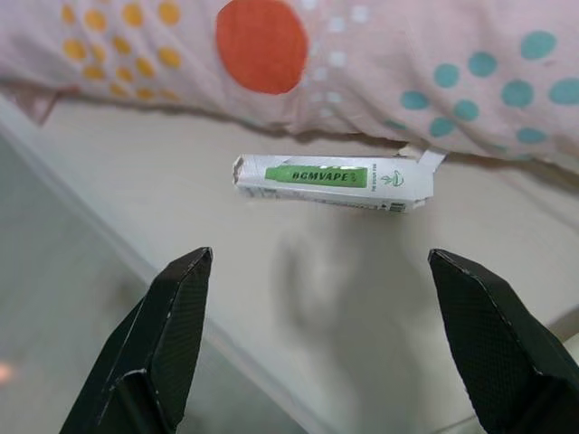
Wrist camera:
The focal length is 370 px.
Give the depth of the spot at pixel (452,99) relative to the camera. 17.6 centimetres
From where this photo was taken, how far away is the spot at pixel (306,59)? 19.1 centimetres
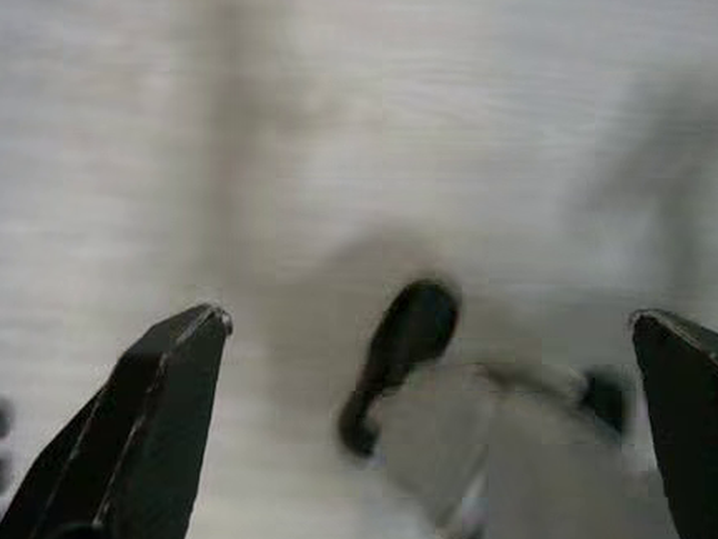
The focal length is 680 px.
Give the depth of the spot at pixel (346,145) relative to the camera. 61.8 centimetres
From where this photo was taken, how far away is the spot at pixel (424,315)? 59.1 centimetres
